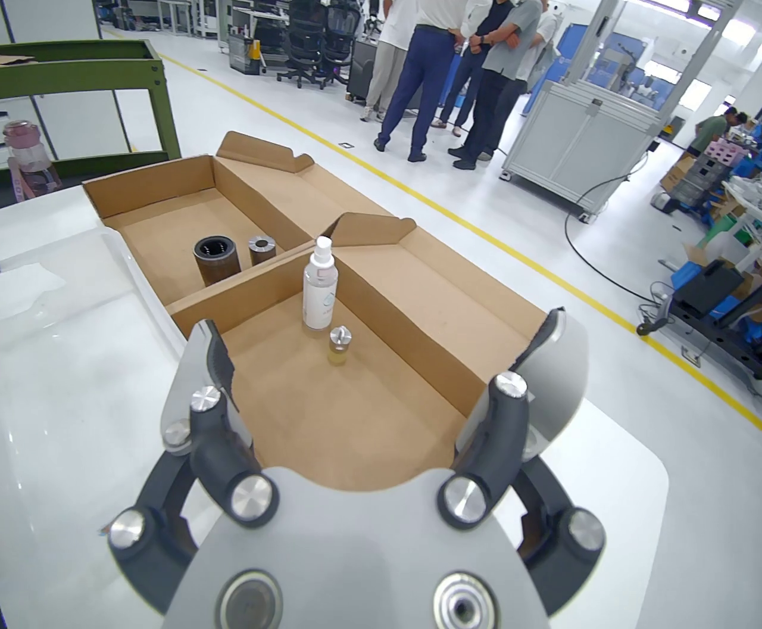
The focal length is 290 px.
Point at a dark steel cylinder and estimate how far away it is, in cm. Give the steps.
Location: (215, 254)
Endpoints: (198, 265), (236, 251)
Size in pixels = sqrt((236 - 198)^2 + (265 - 251)^2) = 40 px
True size: about 5.0 cm
Depth = focal length * true size / size in pixels = 290 * 5.0 / 40 = 36.2 cm
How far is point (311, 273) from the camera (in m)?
0.323
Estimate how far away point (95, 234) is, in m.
0.313
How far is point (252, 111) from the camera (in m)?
2.563
